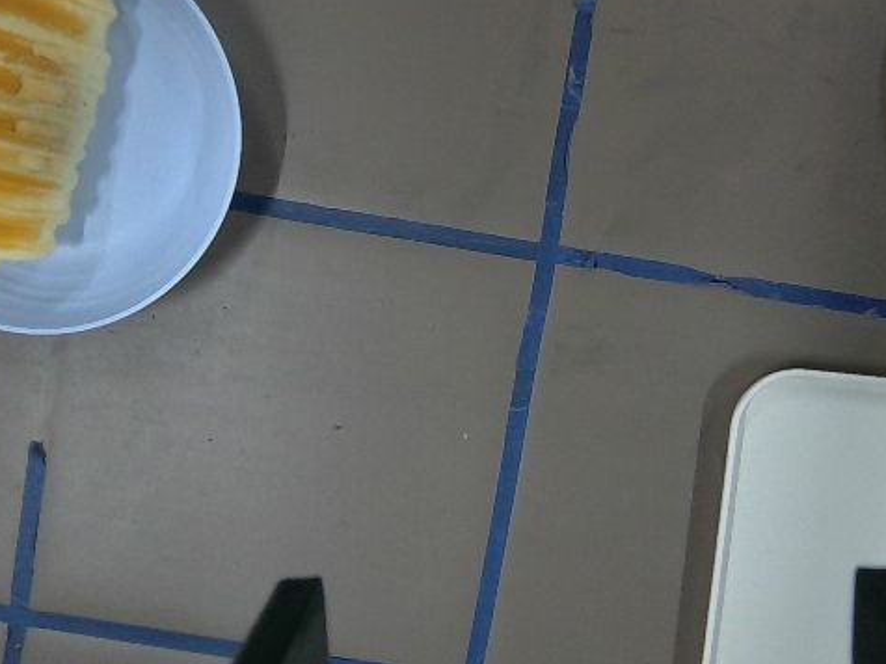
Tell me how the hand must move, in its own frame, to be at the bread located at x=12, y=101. Left by 24.5cm, up by 11.2cm and forward by 24.8cm
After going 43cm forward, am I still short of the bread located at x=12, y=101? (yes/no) No
